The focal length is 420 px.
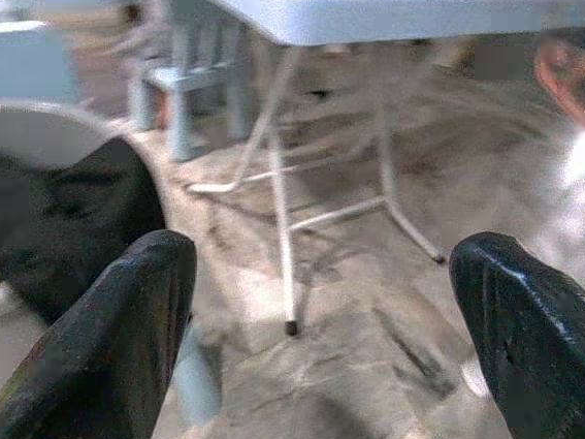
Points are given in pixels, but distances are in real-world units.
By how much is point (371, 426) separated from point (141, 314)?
2.889 ft

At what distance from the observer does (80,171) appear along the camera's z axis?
45.4cm

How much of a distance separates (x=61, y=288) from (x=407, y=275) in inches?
37.96

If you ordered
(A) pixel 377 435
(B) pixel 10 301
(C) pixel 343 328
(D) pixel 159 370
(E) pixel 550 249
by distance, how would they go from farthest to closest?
(C) pixel 343 328 → (A) pixel 377 435 → (E) pixel 550 249 → (B) pixel 10 301 → (D) pixel 159 370

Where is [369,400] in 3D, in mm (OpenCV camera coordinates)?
(163, 381, 868)

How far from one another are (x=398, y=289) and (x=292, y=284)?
1.002 ft

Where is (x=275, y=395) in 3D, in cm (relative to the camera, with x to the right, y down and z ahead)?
(-3.4, 36.4, 85.6)

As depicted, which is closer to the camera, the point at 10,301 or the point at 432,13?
the point at 10,301

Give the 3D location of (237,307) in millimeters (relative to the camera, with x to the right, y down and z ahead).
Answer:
(-131, 211, 999)

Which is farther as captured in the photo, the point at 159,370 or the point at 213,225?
the point at 213,225

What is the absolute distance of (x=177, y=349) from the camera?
0.092 m

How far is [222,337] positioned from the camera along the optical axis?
93.8 centimetres

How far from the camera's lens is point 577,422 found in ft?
0.192

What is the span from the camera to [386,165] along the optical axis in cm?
115.6

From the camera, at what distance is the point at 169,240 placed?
90mm

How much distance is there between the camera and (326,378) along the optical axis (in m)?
0.892

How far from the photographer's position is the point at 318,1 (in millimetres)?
371

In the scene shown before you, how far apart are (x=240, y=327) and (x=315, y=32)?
0.726 meters

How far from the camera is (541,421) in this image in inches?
2.61

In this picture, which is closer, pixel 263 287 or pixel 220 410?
pixel 220 410

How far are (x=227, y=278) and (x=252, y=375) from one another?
0.268 metres

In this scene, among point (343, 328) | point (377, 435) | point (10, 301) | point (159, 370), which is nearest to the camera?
point (159, 370)

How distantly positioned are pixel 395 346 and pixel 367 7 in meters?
0.779
